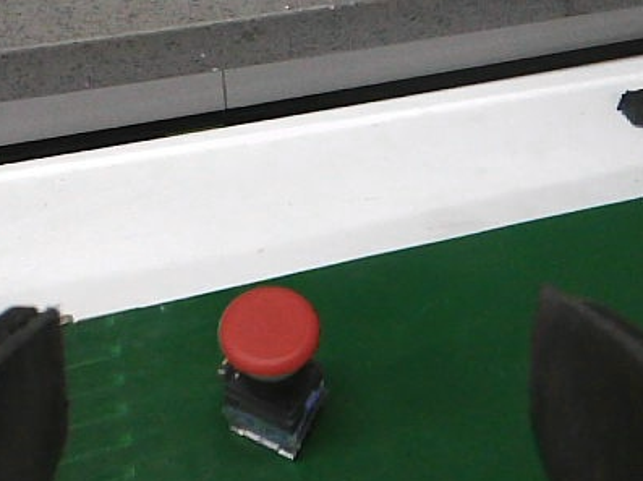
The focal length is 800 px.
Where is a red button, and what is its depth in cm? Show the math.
Pixel: (269, 327)
Endpoints: (219, 332), (318, 332)
Apparent size = 318 − 219 = 99 px
Real size ≈ 3.8 cm
Depth = focal length × real size / apparent size = 800 × 3.8 / 99 = 30.7 cm
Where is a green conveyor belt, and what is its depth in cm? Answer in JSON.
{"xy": [417, 472], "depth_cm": 33.7}
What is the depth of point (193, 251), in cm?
50.3
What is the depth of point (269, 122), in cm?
58.0
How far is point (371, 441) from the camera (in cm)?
34.6
